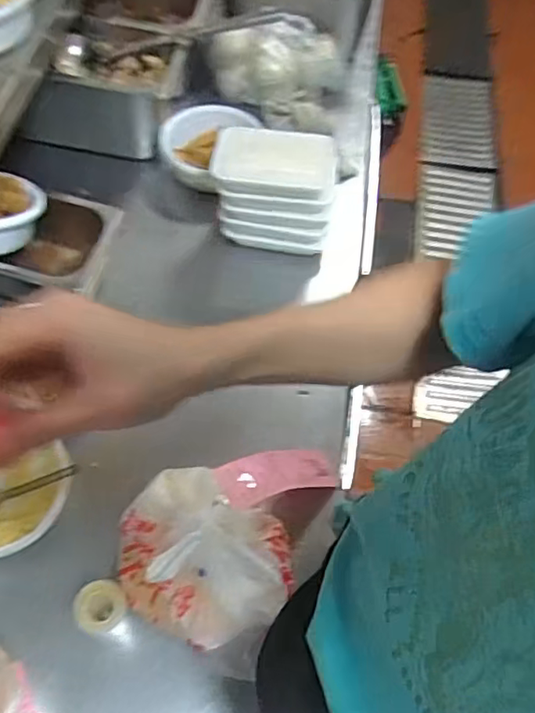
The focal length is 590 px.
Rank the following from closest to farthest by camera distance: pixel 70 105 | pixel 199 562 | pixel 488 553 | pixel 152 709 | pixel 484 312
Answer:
pixel 488 553 → pixel 484 312 → pixel 199 562 → pixel 152 709 → pixel 70 105

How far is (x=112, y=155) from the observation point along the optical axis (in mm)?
1037

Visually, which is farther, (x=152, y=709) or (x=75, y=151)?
(x=75, y=151)

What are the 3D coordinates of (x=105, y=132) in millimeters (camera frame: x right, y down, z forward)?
(-262, -349, 986)

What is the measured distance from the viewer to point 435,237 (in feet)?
7.85

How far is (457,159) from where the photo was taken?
2741 mm

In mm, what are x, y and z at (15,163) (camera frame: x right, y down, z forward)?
(-442, -326, 1059)

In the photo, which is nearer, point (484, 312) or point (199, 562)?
point (484, 312)

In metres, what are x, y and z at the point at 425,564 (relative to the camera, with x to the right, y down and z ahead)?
(0.096, 0.130, 0.355)

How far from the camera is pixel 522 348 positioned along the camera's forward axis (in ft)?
1.23

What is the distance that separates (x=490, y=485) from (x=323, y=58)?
104.3 centimetres

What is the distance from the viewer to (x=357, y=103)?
3.998 ft

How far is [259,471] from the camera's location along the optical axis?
643mm

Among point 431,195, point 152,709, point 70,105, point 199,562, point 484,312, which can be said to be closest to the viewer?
point 484,312

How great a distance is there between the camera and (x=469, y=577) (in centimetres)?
31.7

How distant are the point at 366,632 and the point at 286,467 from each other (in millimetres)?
294

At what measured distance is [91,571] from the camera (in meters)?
0.69

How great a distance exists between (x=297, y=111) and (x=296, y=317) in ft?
2.43

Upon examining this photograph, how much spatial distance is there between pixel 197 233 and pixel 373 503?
0.64m

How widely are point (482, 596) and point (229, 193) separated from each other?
0.67m

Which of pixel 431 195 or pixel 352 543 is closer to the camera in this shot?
pixel 352 543

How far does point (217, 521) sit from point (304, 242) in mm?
509

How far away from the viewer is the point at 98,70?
0.99m
